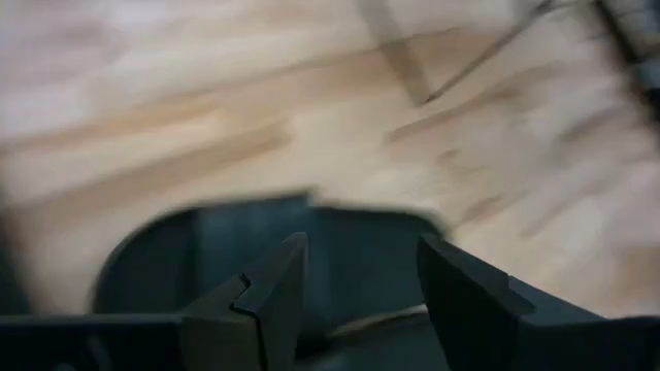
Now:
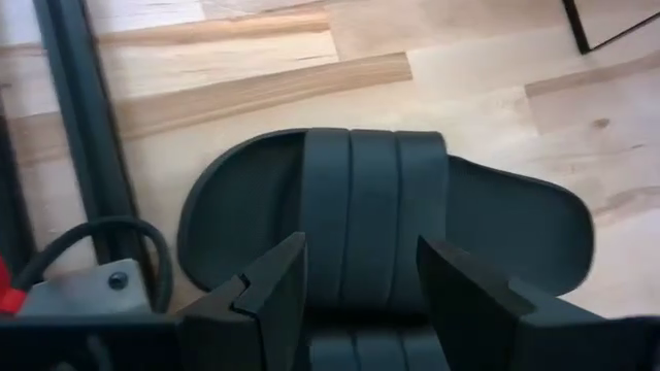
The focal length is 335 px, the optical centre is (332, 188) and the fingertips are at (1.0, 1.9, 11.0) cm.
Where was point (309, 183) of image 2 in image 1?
[209, 249]
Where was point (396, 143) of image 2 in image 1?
[268, 208]
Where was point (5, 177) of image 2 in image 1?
out of view
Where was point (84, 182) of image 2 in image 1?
out of view
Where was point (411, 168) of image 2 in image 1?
[286, 224]
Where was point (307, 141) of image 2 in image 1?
[202, 215]
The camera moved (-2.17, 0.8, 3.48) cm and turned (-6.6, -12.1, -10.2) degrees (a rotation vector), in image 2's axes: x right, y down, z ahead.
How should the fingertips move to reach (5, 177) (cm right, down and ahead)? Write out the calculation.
In image 1: out of view, so can't triangulate
Depth ≈ 17.4 cm
Right of the camera ≈ -17.2 cm
Down from the camera ≈ -0.6 cm
Offset = (right, down, depth) − fingertips = (-17.2, -0.6, 17.4) − (1.0, 1.9, 11.0) = (-18.2, -2.5, 6.4) cm
If I closed now, would that point be between the fingertips? no
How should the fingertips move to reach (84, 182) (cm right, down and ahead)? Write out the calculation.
In image 1: out of view, so can't triangulate
Depth ≈ 18.1 cm
Right of the camera ≈ -13.6 cm
Down from the camera ≈ -0.3 cm
Offset = (right, down, depth) − fingertips = (-13.6, -0.3, 18.1) − (1.0, 1.9, 11.0) = (-14.6, -2.2, 7.1) cm
If I closed now, would that point be between the fingertips? no
